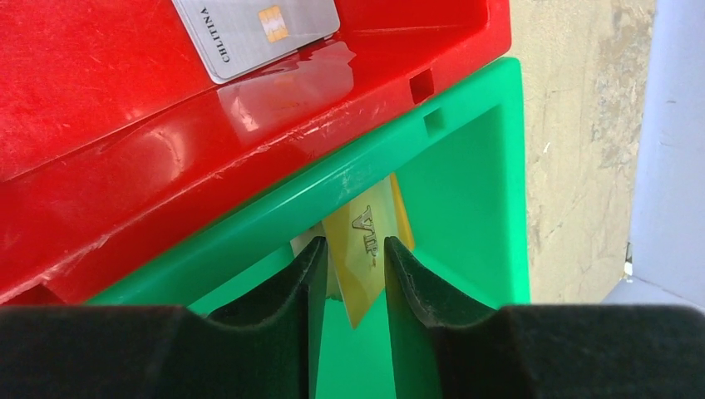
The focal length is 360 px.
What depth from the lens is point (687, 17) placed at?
0.30 metres

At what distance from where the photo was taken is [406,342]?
7.7 centimetres

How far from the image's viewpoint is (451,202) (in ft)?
0.50

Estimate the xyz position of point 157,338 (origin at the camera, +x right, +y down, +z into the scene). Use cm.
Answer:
(-1.8, 1.2, 3.2)

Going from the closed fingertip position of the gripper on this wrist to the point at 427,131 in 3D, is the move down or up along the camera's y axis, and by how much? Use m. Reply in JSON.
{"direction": "up", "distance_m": 0.034}

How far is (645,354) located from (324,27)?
144mm

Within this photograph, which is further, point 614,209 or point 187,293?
point 614,209

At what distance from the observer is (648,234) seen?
1.468ft

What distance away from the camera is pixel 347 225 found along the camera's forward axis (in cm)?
15.0

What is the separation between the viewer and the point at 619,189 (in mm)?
368

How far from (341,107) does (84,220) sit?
5.7 cm

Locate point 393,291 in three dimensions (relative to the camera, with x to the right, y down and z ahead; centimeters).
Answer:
(1.0, 2.4, 10.3)

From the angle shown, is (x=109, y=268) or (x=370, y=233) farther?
(x=370, y=233)

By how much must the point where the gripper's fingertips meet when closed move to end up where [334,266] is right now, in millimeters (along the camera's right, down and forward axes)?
(-9, 10, 2)

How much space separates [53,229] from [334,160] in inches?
2.33

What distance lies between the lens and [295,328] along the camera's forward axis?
0.07m

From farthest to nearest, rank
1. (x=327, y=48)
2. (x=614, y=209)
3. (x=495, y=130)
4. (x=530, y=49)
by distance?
(x=614, y=209) > (x=530, y=49) > (x=327, y=48) > (x=495, y=130)

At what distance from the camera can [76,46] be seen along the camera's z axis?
0.353ft

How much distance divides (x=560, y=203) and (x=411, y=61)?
0.898 ft

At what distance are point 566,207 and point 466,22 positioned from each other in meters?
0.27

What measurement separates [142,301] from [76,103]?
0.08 m

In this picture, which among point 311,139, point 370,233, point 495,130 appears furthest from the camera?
point 370,233

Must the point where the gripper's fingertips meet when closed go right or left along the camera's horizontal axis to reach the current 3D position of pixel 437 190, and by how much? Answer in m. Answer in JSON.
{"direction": "right", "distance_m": 0.035}

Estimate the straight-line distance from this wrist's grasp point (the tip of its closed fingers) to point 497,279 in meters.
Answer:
0.06

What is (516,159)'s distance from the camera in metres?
0.12

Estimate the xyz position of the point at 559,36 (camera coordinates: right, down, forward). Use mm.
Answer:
(130, -109, 232)

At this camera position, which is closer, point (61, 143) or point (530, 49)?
point (61, 143)
